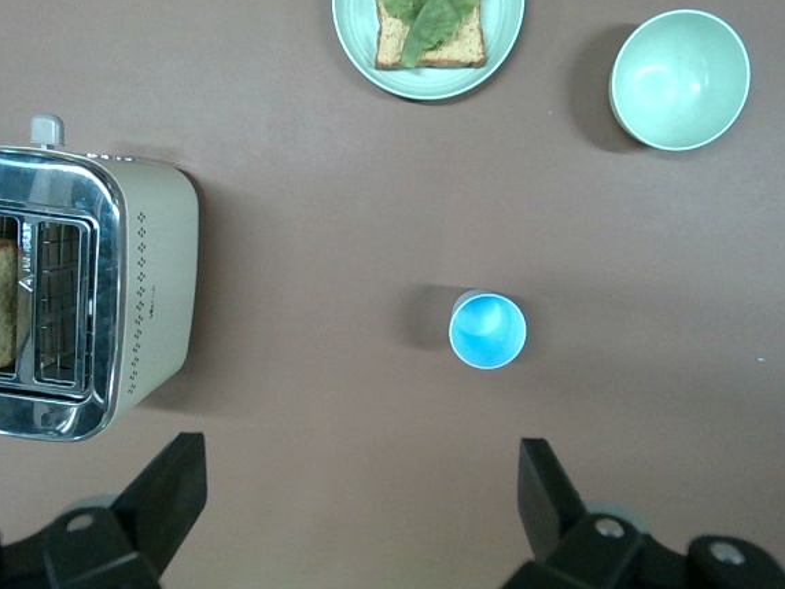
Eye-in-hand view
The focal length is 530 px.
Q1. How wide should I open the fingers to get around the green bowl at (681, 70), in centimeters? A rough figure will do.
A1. 13 centimeters

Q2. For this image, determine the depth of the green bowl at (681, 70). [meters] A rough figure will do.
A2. 0.56 meters

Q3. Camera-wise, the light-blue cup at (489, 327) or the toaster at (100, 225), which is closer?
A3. the toaster

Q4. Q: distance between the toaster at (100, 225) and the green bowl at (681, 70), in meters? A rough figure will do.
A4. 0.59 meters

